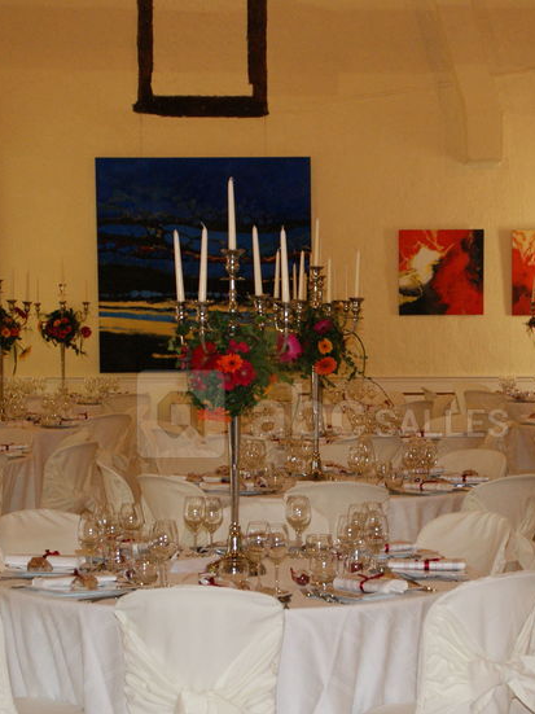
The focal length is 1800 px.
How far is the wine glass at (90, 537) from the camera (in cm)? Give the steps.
Edge pixels: (93, 514), (89, 568)
True span ≈ 18.3 cm
Span in the image = sqrt((93 - 89)^2 + (568 - 514)^2) = 54 px
Distance = focal length * true span / span in the image = 1800 * 18.3 / 54 = 610.0 cm
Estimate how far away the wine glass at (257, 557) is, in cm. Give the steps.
Edge pixels: (261, 521), (261, 585)
True span ≈ 19.1 cm
Span in the image = 585 - 521 = 64 px
Distance = focal length * true span / span in the image = 1800 * 19.1 / 64 = 537.2 cm
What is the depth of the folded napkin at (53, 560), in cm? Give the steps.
Edge pixels: (0, 562), (81, 562)
True span ≈ 24.5 cm
Span in the image = 81 - 0 = 81 px
Distance = focal length * true span / span in the image = 1800 * 24.5 / 81 = 544.4 cm
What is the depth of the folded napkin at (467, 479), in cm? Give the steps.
Edge pixels: (439, 477), (489, 477)
True span ≈ 22.9 cm
Span in the image = 489 - 439 = 50 px
Distance = focal length * true span / span in the image = 1800 * 22.9 / 50 = 824.4 cm
